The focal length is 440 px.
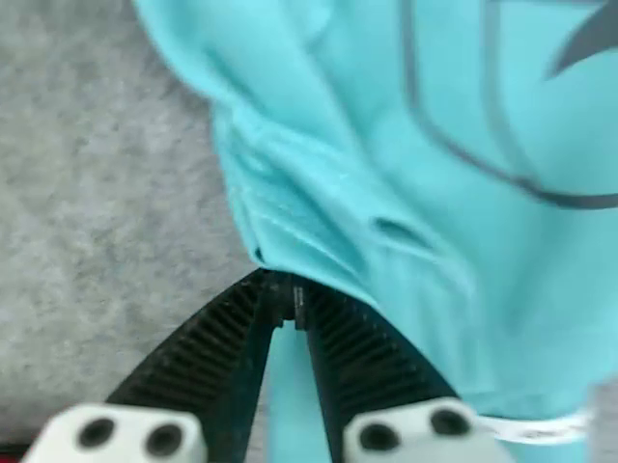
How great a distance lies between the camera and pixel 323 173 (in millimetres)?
125

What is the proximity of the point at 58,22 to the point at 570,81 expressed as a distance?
0.460 ft

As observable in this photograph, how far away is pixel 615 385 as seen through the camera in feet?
0.591

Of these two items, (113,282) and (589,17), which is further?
(113,282)

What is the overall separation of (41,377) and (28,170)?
0.104 metres

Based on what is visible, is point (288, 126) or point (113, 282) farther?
point (113, 282)

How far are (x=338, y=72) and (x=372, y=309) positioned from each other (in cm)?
6.4

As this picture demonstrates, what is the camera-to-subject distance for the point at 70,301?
17.4 cm

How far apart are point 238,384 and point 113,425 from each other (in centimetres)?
2.4

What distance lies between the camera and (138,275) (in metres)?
0.165

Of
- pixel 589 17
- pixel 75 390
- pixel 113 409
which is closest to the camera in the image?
pixel 113 409

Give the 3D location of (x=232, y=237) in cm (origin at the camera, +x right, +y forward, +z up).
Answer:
(-2.5, 15.4, -0.5)

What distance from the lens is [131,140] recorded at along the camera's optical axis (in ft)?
0.455

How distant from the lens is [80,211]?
0.503 ft

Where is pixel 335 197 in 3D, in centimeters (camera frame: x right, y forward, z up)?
(0.9, 12.5, 0.8)

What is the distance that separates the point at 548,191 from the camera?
0.127 m

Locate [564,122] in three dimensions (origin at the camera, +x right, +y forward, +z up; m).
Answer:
(0.071, 0.120, 0.028)

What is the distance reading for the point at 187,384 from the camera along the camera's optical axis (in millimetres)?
88

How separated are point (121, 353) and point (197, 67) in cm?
12.8

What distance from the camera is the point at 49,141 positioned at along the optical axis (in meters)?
0.141

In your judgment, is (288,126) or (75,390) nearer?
(288,126)

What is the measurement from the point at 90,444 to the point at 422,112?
0.109 m

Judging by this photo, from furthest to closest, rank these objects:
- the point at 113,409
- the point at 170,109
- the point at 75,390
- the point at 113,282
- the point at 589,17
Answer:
1. the point at 75,390
2. the point at 113,282
3. the point at 170,109
4. the point at 589,17
5. the point at 113,409
